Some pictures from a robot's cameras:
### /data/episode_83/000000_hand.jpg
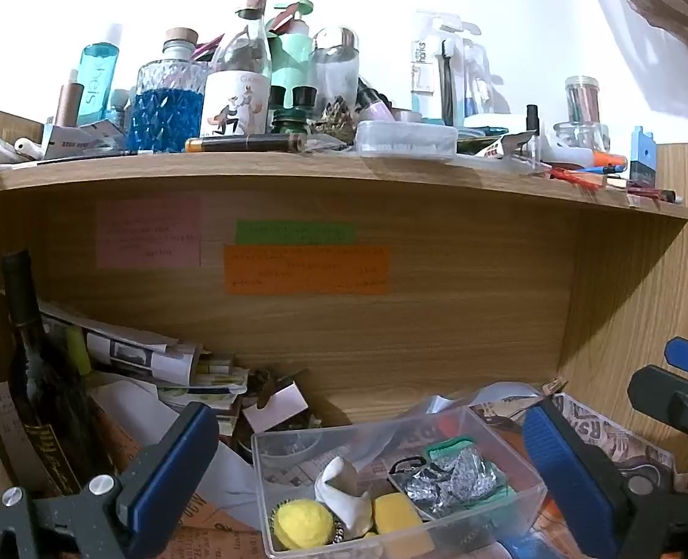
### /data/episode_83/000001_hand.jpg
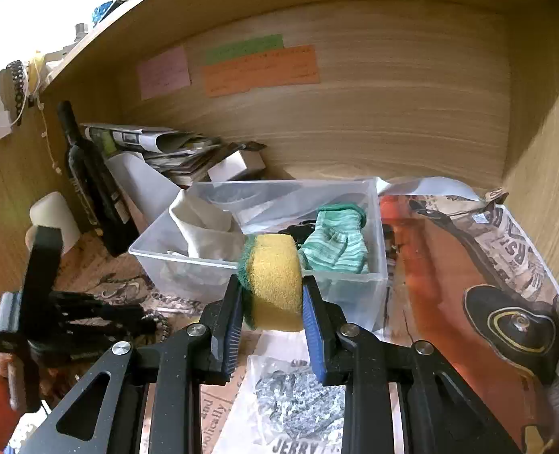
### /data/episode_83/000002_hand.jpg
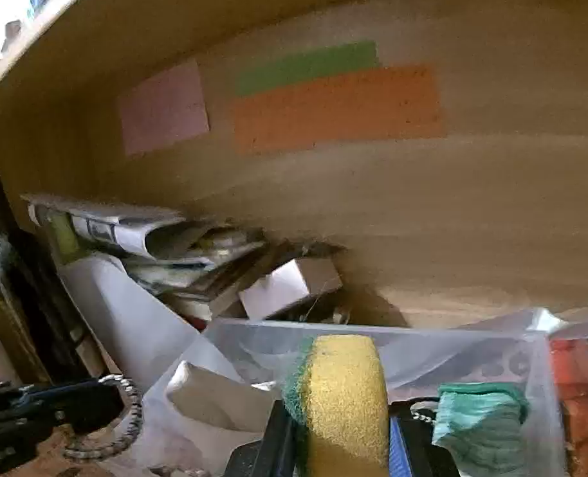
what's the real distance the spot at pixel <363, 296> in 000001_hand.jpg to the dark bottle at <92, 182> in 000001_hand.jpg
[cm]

Roughly 40.5 cm.

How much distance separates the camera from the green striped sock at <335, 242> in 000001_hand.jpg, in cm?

Roughly 23.5 cm.

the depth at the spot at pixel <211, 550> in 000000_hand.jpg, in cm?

Roughly 26.5 cm.

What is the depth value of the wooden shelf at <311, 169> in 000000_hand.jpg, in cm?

Roughly 22.7 cm.

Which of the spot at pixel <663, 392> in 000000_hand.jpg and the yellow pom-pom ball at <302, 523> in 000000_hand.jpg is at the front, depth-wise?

The spot at pixel <663, 392> in 000000_hand.jpg.

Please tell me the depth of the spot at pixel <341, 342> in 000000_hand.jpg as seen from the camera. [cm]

Roughly 48.3 cm.

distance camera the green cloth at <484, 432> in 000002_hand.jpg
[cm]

Roughly 17.3 cm.

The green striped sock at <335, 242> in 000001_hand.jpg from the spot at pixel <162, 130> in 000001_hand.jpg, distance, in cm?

Roughly 33.7 cm.

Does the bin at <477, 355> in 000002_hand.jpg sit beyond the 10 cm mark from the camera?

Yes.

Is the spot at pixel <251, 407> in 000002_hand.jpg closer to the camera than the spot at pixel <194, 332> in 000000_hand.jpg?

Yes.

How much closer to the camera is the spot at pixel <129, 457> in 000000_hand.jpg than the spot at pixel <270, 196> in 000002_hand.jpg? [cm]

13.1 cm.

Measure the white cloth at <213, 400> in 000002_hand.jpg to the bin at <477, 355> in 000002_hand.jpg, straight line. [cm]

Roughly 17.5 cm.

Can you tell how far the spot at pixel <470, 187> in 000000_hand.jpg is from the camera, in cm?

Roughly 24.6 cm.

